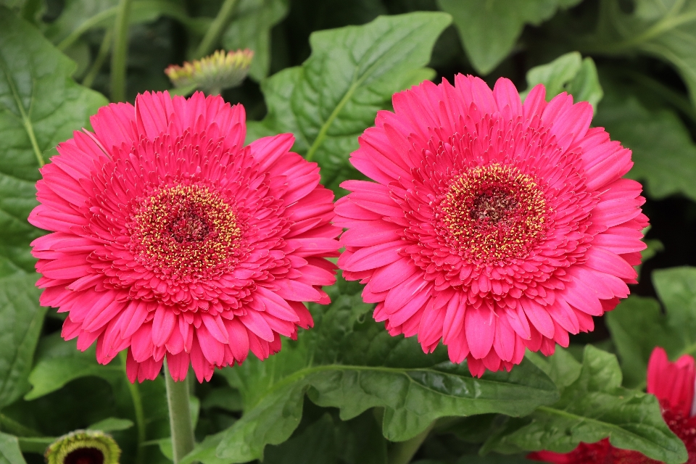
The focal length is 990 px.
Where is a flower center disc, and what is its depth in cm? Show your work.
Position in the image: (185, 229)
Edges: (131, 229), (241, 230)
Size in the image = sqrt((241 - 131)**2 + (230 - 229)**2) = 110 px
Actual size ~ 3.5 cm
Distance from the camera = focal length * actual size / size in the image = 990 * 3.5 / 110 = 31.5 cm
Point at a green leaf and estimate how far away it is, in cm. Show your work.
Position in the image: (349, 85)
Edges: (254, 132), (443, 13)
Size in the image = sqrt((443 - 254)**2 + (132 - 13)**2) = 223 px
Actual size ~ 9.0 cm
Distance from the camera = focal length * actual size / size in the image = 990 * 9.0 / 223 = 40.0 cm
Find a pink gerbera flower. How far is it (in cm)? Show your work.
Position in the image: (181, 235)
Edges: (35, 207), (333, 268)
Size in the image = sqrt((333 - 35)**2 + (268 - 207)**2) = 304 px
Actual size ~ 9.3 cm
Distance from the camera = focal length * actual size / size in the image = 990 * 9.3 / 304 = 30.3 cm
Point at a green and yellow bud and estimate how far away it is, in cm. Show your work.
Position in the image: (212, 71)
Edges: (170, 79), (251, 63)
Size in the image = sqrt((251 - 170)**2 + (79 - 63)**2) = 83 px
Actual size ~ 3.2 cm
Distance from the camera = focal length * actual size / size in the image = 990 * 3.2 / 83 = 38.2 cm
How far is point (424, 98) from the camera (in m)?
0.303
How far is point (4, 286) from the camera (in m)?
0.385
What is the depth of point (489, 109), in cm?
30.8
